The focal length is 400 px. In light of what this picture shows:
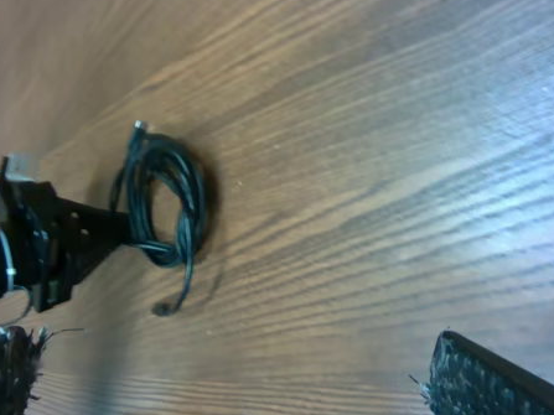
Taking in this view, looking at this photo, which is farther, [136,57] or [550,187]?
[136,57]

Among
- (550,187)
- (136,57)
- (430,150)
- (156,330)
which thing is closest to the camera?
(550,187)

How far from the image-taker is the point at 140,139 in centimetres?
37.1

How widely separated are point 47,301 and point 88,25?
1.069 ft

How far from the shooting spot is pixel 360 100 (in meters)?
0.258

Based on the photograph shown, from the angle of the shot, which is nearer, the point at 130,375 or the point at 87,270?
the point at 87,270

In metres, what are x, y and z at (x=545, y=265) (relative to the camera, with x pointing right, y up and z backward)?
(0.127, -0.028, -0.203)

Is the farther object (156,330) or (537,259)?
(156,330)

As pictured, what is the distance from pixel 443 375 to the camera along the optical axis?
9.4 cm

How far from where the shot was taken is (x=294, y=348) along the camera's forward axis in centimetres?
28.2

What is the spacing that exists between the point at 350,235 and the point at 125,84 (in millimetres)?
290

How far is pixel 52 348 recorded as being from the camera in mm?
487

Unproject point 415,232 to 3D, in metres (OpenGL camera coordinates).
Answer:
(0.078, -0.014, -0.238)

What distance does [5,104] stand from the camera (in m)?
0.598

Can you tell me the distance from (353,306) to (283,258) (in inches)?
2.33

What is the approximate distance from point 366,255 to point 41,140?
18.74 inches

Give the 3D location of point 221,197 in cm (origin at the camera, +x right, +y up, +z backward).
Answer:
(-4.6, 0.8, -32.4)

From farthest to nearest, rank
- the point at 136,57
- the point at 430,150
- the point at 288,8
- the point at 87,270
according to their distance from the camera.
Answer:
the point at 136,57 → the point at 87,270 → the point at 288,8 → the point at 430,150

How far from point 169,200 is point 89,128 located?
16.8 cm

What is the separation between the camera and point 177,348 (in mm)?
351

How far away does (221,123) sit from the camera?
32.5cm

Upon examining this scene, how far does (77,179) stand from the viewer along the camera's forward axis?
46.0 cm

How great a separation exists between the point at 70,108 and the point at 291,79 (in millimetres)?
328
